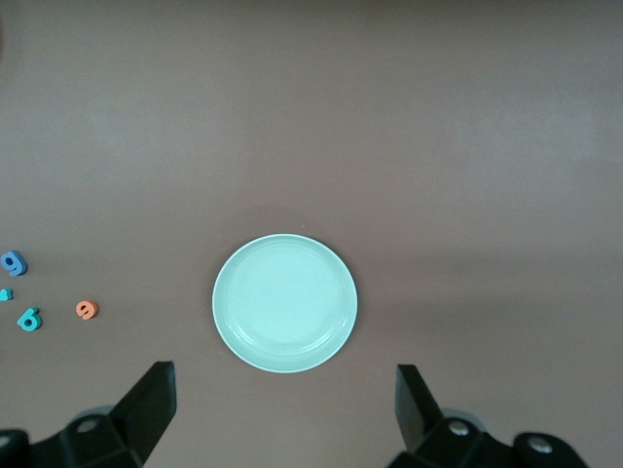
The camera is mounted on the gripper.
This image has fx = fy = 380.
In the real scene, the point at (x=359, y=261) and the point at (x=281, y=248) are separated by 11.2 centimetres, point to point.
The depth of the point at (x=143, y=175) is 51.3 centimetres.
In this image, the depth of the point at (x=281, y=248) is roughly 52.4 centimetres.
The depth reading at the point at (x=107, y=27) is 48.7 centimetres.
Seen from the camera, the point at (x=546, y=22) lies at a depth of 49.3 centimetres.
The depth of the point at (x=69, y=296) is 53.7 centimetres.
